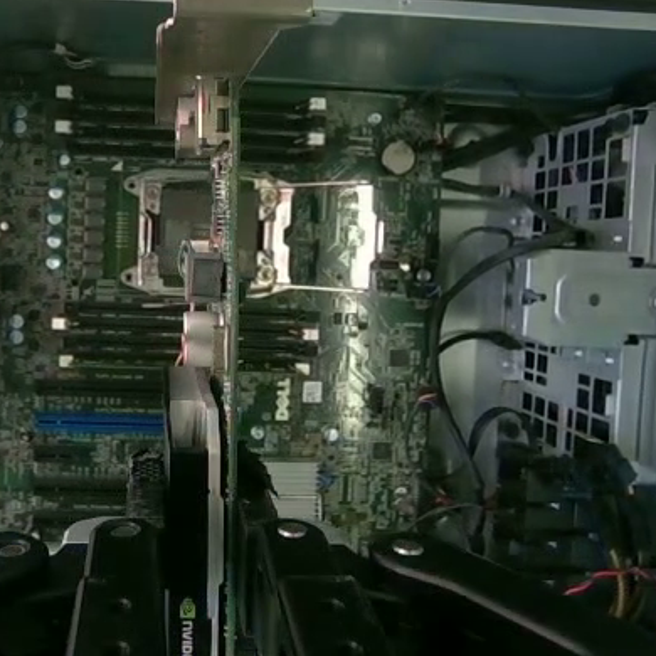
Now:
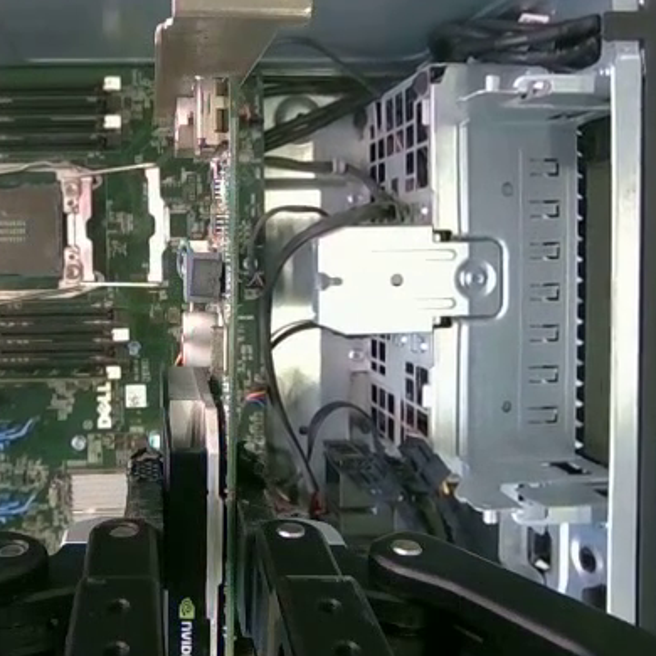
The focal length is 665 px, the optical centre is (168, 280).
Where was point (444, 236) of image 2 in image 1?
[637, 262]
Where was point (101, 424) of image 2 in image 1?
[279, 416]
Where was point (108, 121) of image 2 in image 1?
[312, 139]
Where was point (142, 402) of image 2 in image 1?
[317, 398]
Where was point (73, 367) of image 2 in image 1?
[262, 362]
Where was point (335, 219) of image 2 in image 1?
[536, 241]
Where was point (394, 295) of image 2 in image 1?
[591, 313]
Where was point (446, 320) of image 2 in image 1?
[634, 338]
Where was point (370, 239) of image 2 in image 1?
[573, 261]
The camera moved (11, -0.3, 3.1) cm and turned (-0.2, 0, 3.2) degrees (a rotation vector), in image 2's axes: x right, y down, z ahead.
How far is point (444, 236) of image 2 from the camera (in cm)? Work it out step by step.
Match in image 1: (637, 262)
Lens distortion: too large to triangulate
Depth by eye ≈ 30.1 cm
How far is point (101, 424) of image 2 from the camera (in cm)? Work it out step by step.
Match in image 1: (279, 416)
Lens distortion: small
With the camera's turn undone = (279, 416) rotated by (0.2, 0, -3.2) degrees = (286, 407)
Parallax in x = 286 - 101 = 185 px
Pixels from centre = 286 - 168 = 118 px
Depth = (focal length · move right - pixels from centre · move ahead) / parallax = (665 · 11 - 118 · 3.1) / 185 = (7315 - 365.8) / 185 = 6949.2 / 185 = 37.6 cm
